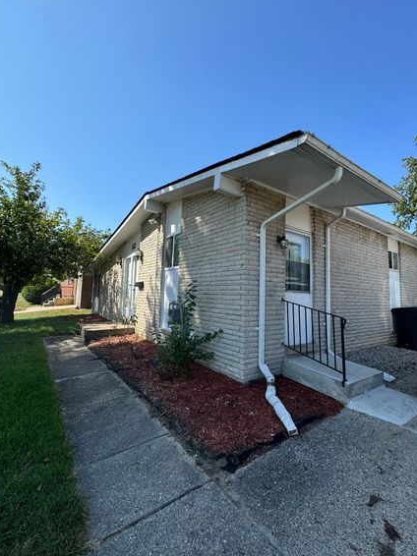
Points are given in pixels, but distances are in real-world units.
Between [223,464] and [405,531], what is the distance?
135cm

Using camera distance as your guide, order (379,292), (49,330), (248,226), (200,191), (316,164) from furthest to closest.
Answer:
(49,330)
(379,292)
(200,191)
(248,226)
(316,164)

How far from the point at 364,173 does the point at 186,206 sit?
3.51 meters

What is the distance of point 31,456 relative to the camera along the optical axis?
2.37 metres

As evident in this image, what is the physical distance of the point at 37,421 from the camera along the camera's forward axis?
2.96 metres

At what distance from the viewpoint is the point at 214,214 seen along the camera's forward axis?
482 centimetres

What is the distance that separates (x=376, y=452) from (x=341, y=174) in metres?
3.24

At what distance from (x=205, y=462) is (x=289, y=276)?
357 centimetres

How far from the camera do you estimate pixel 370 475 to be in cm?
230

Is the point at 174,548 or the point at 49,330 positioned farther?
the point at 49,330

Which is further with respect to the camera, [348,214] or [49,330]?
[49,330]

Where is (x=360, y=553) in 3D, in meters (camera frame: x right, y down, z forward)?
(0.95, 1.71, 1.61)

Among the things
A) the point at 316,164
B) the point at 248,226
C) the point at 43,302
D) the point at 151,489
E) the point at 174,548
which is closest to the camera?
the point at 174,548

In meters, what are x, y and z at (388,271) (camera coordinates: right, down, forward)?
(5.58, -0.22, 7.78)

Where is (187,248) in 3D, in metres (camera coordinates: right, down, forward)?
(-0.47, -0.68, 5.56)

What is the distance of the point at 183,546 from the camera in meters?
1.62

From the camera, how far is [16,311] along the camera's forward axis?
1759cm

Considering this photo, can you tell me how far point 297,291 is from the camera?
5101mm

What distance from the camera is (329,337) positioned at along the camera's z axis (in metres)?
5.36

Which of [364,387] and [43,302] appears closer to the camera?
[364,387]

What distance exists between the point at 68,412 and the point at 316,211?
5.71 m

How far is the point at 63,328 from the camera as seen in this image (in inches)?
387

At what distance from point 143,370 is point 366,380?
372 cm
